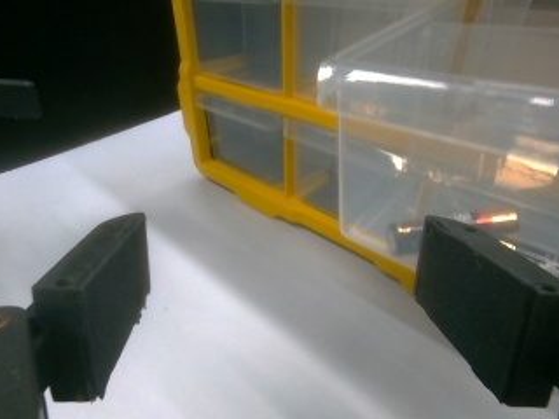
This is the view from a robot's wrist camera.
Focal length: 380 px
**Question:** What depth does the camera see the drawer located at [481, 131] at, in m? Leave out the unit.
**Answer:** 0.101

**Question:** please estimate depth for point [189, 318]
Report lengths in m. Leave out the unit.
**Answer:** 0.273

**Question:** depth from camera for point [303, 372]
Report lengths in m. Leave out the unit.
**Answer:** 0.238

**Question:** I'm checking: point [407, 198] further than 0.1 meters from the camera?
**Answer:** Yes.

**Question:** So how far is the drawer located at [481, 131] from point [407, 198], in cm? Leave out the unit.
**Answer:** 4.2

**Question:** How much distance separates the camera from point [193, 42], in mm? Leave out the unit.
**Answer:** 358

